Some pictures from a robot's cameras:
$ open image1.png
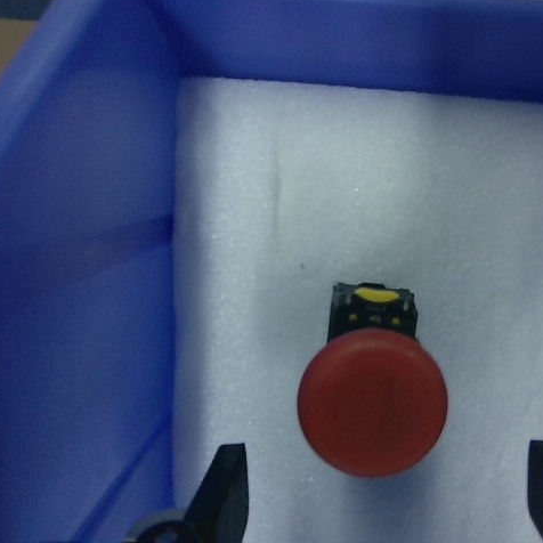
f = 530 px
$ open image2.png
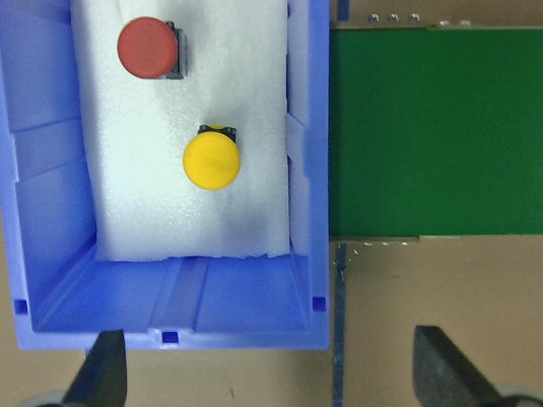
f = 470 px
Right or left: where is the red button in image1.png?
Right

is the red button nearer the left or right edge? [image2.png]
Left

